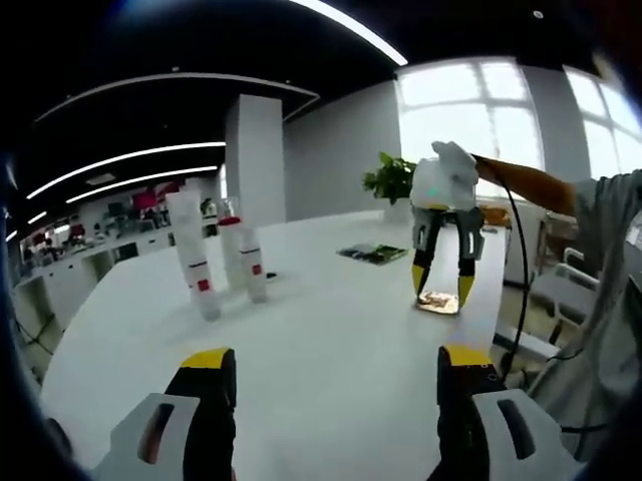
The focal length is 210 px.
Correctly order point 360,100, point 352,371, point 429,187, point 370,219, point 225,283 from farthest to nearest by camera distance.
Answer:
point 360,100 → point 370,219 → point 225,283 → point 429,187 → point 352,371

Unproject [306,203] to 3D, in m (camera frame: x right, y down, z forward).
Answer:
(-0.451, -0.899, 3.777)

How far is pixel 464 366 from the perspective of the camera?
2.79 inches

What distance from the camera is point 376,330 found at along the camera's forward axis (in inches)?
9.10

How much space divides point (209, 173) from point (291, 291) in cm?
563.4

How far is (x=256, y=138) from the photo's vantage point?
254.0 centimetres

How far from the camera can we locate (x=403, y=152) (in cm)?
236.3

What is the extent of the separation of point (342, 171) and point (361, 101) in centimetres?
114.5

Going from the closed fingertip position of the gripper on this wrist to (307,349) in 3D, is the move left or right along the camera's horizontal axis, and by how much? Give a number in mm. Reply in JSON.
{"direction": "left", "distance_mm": 22}

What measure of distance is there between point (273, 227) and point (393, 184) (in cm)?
65.3

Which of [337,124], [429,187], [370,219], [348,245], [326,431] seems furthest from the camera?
[337,124]

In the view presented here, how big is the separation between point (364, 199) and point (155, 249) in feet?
8.879

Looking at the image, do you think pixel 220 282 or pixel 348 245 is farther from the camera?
pixel 348 245

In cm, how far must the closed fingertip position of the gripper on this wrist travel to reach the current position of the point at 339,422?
7.3

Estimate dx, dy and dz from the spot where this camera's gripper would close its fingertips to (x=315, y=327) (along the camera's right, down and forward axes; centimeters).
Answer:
(-1.7, 3.9, 12.3)

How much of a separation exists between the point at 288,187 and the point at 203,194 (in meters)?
2.444

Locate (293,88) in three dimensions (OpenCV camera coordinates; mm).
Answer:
(-564, -2456, 2435)

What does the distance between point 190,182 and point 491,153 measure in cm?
593.9

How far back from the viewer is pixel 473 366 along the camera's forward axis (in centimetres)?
6.9

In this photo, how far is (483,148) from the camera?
1.658 meters

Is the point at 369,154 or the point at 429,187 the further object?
the point at 369,154

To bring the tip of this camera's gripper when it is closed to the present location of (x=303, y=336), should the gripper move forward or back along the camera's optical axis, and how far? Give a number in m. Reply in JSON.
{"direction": "forward", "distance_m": 0.106}

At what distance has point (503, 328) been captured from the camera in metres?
1.198

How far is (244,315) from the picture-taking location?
275 mm

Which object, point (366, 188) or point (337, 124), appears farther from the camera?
point (337, 124)

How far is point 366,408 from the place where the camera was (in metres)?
0.130

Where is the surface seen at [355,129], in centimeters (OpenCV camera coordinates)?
(35.1, -179.0, 269.7)
